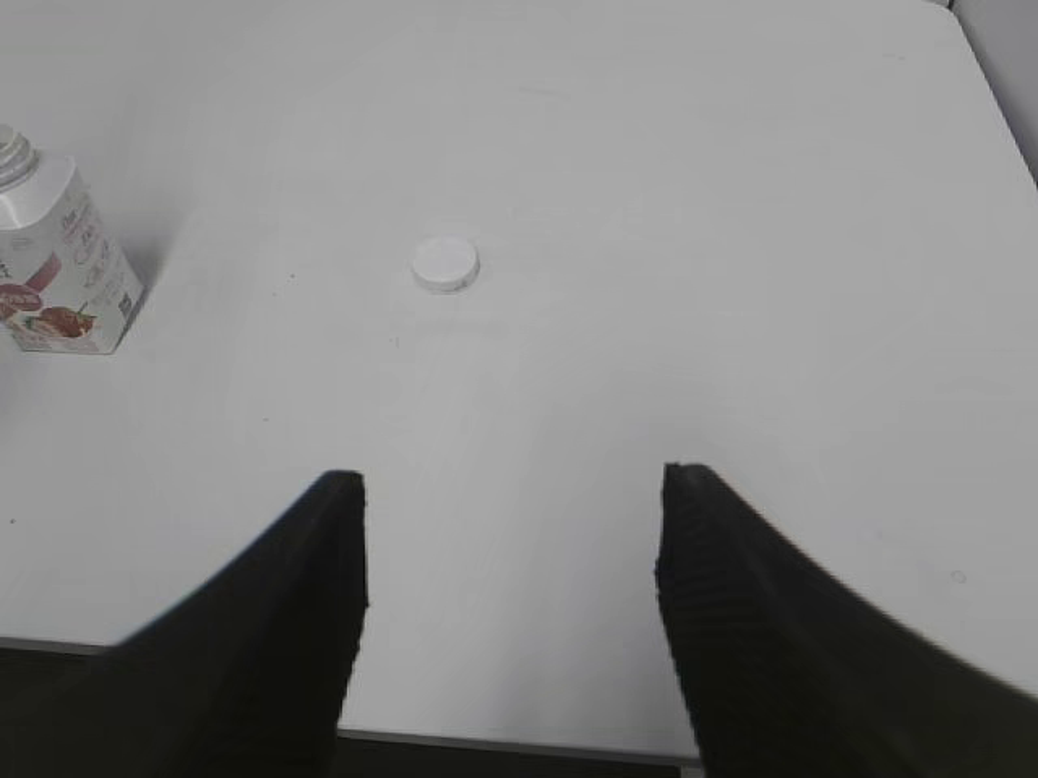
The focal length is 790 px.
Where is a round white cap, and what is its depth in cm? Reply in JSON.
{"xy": [445, 266], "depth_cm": 47.6}
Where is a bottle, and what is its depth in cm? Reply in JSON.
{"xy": [70, 287], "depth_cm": 39.2}
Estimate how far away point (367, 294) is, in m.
0.47
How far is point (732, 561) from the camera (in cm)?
9.0
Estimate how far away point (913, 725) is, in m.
0.06
